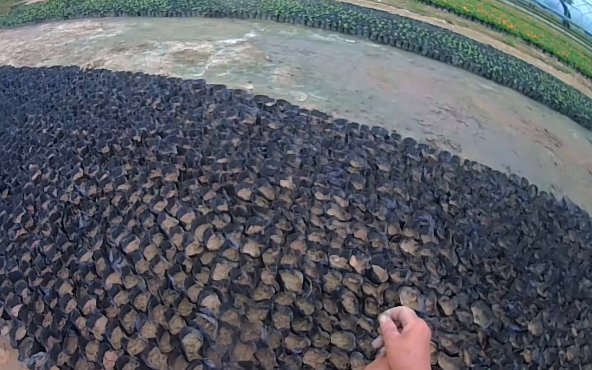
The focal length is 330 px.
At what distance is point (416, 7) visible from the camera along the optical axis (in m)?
5.447

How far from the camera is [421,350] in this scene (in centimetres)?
40.2

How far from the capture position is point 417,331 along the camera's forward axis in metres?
0.420

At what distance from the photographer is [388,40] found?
9.188 ft

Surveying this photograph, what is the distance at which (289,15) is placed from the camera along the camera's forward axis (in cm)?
309.0

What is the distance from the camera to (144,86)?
1.630 meters

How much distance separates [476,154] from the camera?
5.270 ft

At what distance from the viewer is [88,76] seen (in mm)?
1756

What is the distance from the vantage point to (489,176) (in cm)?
136.7
